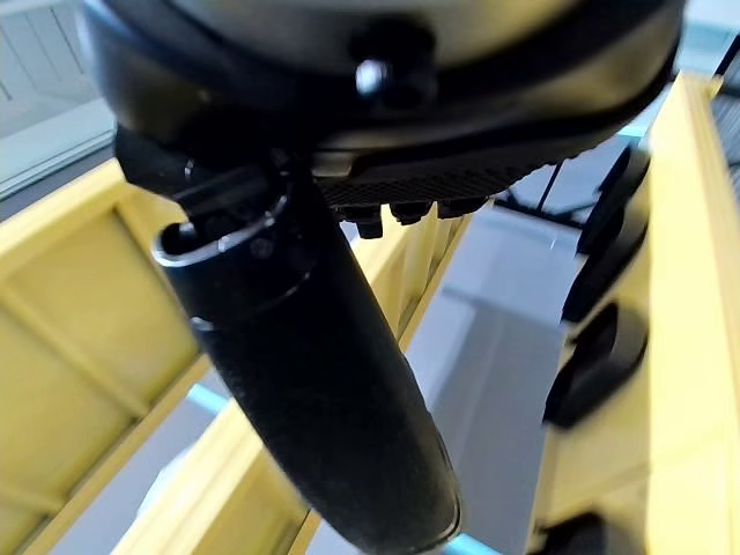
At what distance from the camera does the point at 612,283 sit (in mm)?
699

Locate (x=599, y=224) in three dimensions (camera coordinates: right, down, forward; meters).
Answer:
(0.574, -0.158, 0.864)

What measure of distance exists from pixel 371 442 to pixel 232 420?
27.3cm

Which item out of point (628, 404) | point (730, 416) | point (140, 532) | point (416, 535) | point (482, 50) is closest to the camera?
point (482, 50)

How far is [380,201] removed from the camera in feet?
0.29

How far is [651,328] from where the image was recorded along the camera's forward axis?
481mm

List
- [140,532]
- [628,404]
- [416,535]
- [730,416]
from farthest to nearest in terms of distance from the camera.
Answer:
[628,404], [730,416], [140,532], [416,535]

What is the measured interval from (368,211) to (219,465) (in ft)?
0.88

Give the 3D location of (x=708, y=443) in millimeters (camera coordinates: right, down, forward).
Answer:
(303, 139, 303)

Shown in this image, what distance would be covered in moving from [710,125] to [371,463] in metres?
0.92

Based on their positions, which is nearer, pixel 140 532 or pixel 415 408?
pixel 415 408

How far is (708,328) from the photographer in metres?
0.37

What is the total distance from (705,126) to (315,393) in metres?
0.91

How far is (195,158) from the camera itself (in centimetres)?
5.7

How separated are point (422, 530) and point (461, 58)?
0.10 m

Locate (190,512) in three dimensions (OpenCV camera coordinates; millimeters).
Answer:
(-138, 173, 266)

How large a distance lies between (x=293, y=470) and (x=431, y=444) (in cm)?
3.4

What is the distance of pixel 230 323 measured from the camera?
0.200 ft

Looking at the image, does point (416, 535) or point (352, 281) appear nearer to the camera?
point (352, 281)

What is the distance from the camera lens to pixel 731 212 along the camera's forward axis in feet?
1.56

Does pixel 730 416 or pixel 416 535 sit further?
pixel 730 416

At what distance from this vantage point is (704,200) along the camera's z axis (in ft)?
1.61

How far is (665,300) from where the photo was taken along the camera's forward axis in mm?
477
